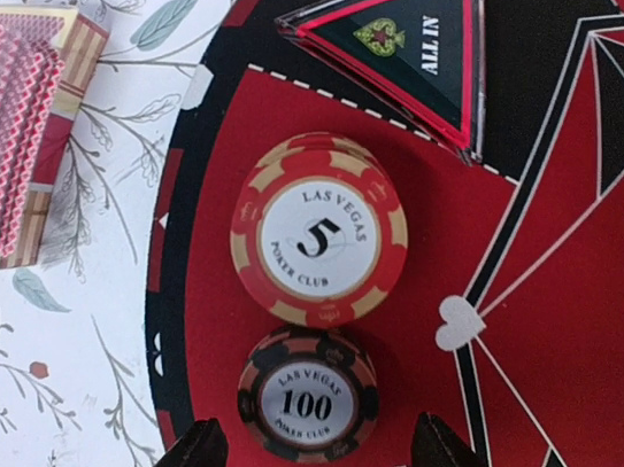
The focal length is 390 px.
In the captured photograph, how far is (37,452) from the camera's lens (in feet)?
0.406

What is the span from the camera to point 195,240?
11.3 centimetres

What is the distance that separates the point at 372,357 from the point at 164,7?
13.4cm

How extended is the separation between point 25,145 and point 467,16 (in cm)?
13.8

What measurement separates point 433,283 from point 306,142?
0.053 meters

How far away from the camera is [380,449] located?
11.0cm

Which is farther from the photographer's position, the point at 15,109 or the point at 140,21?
the point at 140,21

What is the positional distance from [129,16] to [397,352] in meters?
0.144

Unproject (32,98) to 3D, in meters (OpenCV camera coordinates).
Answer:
(-0.084, -0.041, 0.092)

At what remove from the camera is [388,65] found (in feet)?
0.336

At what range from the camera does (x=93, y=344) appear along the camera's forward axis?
4.69 inches

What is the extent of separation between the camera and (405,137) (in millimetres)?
107

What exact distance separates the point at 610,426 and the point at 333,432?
105mm

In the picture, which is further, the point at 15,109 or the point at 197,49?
the point at 197,49

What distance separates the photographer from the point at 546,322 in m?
0.105

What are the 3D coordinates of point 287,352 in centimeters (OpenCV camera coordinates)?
(-0.6, 3.2, 10.1)

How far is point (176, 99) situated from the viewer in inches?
4.49

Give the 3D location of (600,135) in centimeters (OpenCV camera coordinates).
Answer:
(9.4, -3.2, 10.2)

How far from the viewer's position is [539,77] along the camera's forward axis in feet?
0.338

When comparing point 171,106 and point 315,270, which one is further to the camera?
point 171,106

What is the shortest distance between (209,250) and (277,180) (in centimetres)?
3.8
